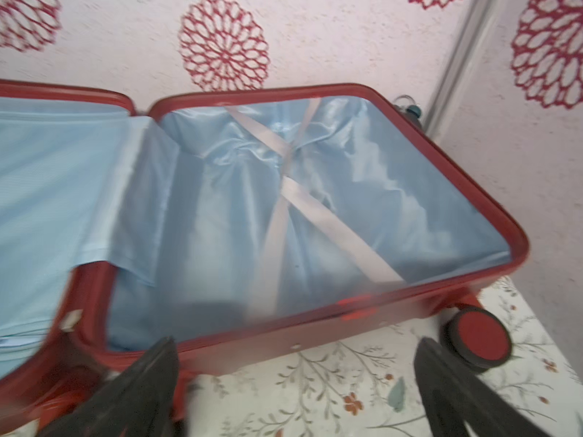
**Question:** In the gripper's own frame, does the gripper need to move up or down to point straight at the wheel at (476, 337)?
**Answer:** down

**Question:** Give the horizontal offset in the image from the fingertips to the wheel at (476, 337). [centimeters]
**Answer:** 19.5 centimeters right

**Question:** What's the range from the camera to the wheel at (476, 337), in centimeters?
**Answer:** 26.7 centimeters

